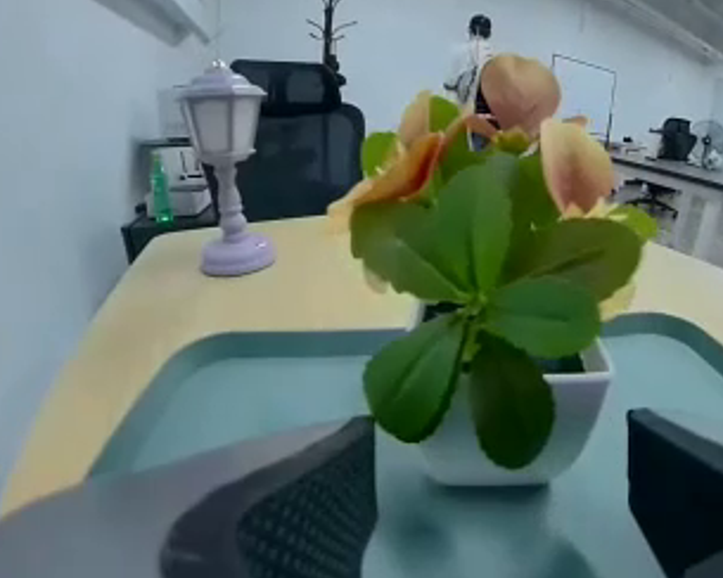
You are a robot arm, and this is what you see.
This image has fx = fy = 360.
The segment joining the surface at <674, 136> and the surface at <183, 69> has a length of 4.64 m.
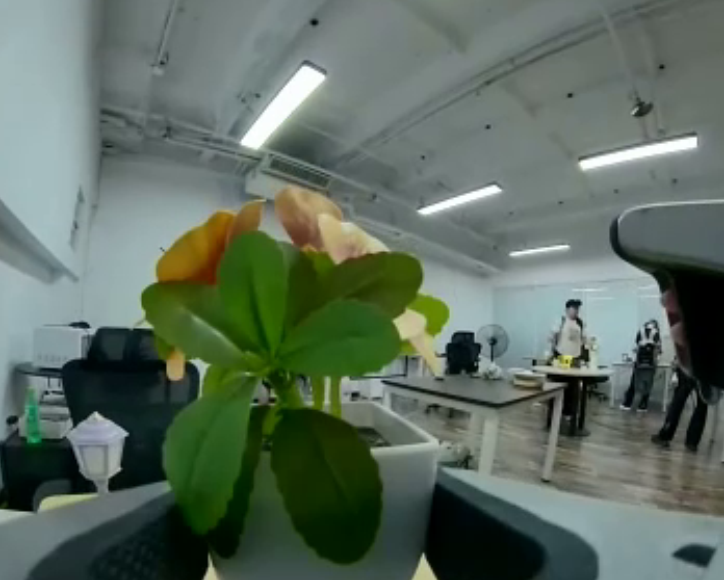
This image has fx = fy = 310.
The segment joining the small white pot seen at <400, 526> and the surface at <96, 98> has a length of 3.51 m.
